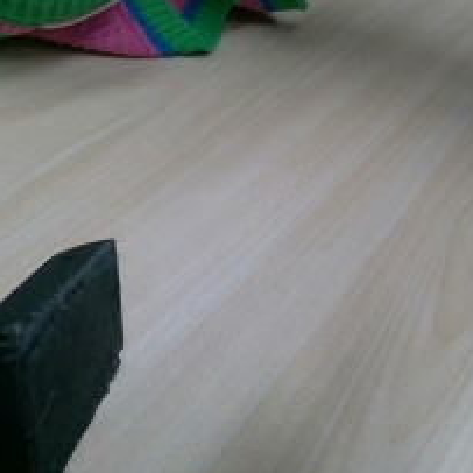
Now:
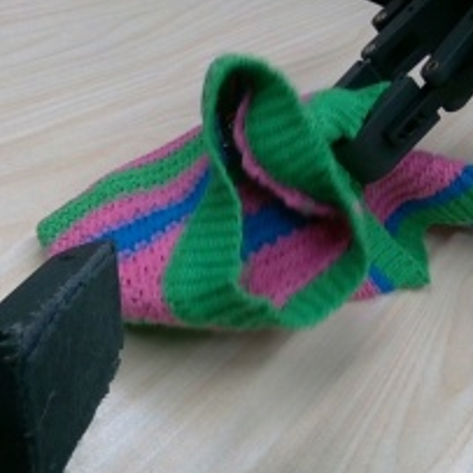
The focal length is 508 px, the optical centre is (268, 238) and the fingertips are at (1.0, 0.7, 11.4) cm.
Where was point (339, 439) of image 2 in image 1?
[328, 394]
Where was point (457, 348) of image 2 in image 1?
[450, 294]
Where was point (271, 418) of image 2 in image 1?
[255, 375]
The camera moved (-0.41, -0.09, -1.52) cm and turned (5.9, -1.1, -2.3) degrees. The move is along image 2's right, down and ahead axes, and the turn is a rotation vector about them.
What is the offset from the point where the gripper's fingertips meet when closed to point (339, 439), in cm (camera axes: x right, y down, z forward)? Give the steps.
Same point in image 1: (328, 394)
Lens distortion: small
Corrected for the turn = (328, 394) rotated by (-5.9, 1.1, 2.3) degrees = (333, 456)
Parallax in y = 456 - 439 = 17 px
Pixels from centre = 456 - 238 = 218 px
Depth = (focal length * move down - pixels from centre * move ahead) / parallax = (508 * (-0.09) - 218 * (-1.52)) / 17 = (-45.72 - (-331.36)) / 17 = 285.64 / 17 = 16.8 cm
Right of the camera = (x - centre x) * depth / focal length = (339 - 268) * 16.8 / 508 = 2.3 cm
Down from the camera = (y - centre y) * depth / focal length = (439 - 238) * 16.8 / 508 = 6.6 cm
Offset = (right, down, depth) - fingertips = (2.3, 6.6, 16.8) - (1.0, 0.7, 11.4) = (1.3, 5.9, 5.4) cm
Between the fingers? no
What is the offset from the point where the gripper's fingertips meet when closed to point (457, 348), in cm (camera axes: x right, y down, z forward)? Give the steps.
Same point in image 1: (450, 294)
Lens distortion: small
Corrected for the turn = (450, 294) rotated by (-5.9, 1.1, 2.3) degrees = (461, 356)
Parallax in y = 356 - 348 = 8 px, too small to triangulate
Depth ~ 20.3 cm
Right of the camera = (x - centre x) * depth / focal length = (457 - 268) * 20.3 / 508 = 7.6 cm
Down from the camera = (y - centre y) * depth / focal length = (348 - 238) * 20.3 / 508 = 4.4 cm
Offset = (right, down, depth) - fingertips = (7.6, 4.4, 20.3) - (1.0, 0.7, 11.4) = (6.6, 3.7, 8.9) cm
Between the fingers? no
